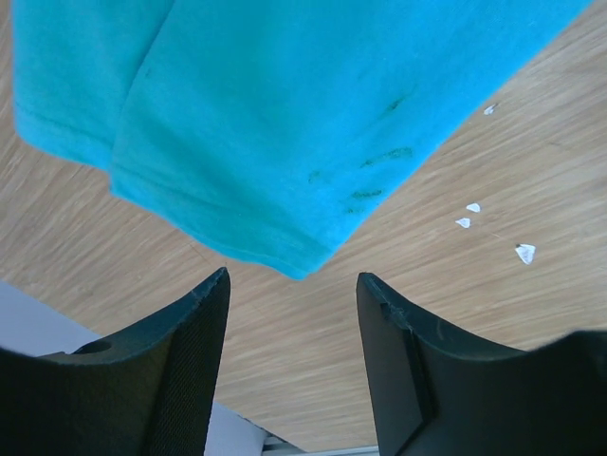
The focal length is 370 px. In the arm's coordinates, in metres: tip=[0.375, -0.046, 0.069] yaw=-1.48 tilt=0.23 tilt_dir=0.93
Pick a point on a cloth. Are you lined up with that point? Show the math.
Cloth: at (260, 123)
Spot straight below the gripper: (315, 196)
Gap right in the image ≈ -0.026 m
Gap up in the image ≈ 0.037 m
Image right, in the arm's axes = (cos(yaw), sin(yaw)) = (cos(-1.48), sin(-1.48)) = (0.091, -0.996)
Image up, in the arm's axes = (-sin(yaw), cos(yaw)) = (0.996, 0.091)
Move = gap right · image right + gap up · image up = -0.026 · (0.091, -0.996) + 0.037 · (0.996, 0.091) = (0.034, 0.029) m
Goal = tip + move = (0.375, -0.046) + (0.034, 0.029) = (0.409, -0.017) m
Length of the move = √(0.034² + 0.029²) = 0.045 m
Lined up (within 0.02 m)? 0.045 ≥ 0.02, so no
